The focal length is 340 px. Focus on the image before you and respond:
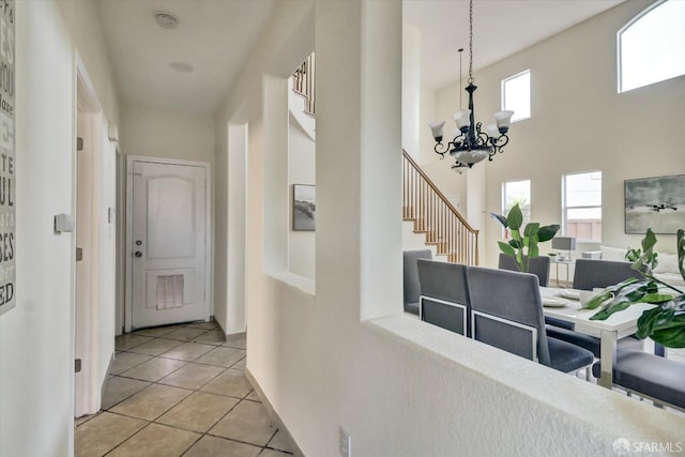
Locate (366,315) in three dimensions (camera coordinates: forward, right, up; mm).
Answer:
(1262, 90, -324)

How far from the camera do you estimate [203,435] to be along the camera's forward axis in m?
2.06

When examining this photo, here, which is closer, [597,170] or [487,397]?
[487,397]

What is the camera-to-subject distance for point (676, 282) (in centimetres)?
427

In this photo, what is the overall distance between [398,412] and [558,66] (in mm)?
7745

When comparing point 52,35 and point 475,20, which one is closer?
point 52,35

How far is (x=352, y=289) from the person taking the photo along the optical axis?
130 cm

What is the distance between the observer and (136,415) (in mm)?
2256

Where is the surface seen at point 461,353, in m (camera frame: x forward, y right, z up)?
(0.93, 0.33, -0.34)

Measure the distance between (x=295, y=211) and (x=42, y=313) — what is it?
3106 mm

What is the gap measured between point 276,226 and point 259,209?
21cm

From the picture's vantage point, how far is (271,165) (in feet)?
7.88

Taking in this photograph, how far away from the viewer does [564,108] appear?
6527mm

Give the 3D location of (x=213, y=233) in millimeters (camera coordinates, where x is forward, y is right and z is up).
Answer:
(4398, -1682, -70)

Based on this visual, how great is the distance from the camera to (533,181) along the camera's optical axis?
23.4ft

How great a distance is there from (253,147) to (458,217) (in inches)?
144

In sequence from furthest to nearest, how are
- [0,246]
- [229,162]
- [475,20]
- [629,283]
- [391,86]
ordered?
[475,20], [229,162], [391,86], [0,246], [629,283]

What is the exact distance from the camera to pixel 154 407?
2361 mm

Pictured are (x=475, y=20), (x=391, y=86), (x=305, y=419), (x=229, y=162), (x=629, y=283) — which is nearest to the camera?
(x=629, y=283)

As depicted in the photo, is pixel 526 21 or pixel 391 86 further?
pixel 526 21

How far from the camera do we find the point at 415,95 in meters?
6.07

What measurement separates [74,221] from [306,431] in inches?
61.4

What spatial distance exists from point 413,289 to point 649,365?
1.93m
